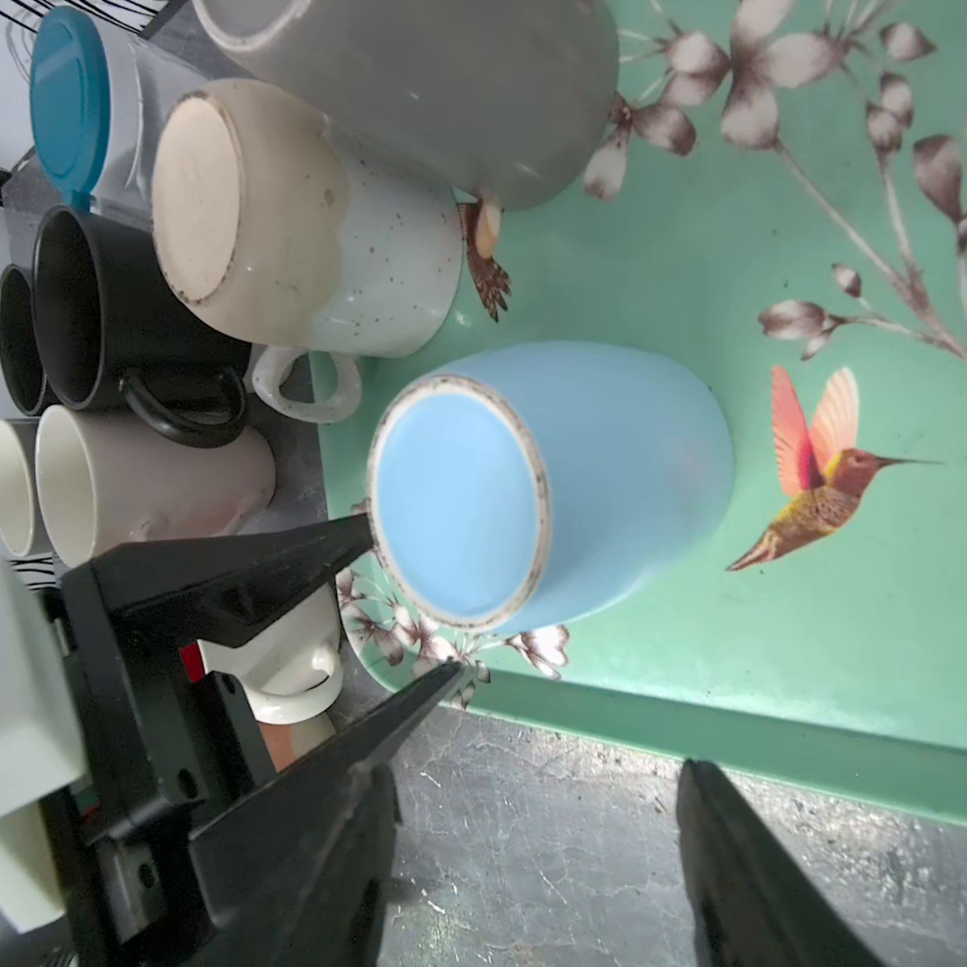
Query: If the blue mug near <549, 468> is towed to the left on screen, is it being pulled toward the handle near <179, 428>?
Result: Yes
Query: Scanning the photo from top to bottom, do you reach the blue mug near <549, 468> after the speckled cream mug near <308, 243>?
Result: Yes
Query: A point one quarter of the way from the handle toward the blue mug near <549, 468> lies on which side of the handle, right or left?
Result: Right
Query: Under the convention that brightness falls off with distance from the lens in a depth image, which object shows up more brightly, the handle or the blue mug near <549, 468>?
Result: The blue mug
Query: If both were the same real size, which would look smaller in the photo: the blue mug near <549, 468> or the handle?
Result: The handle
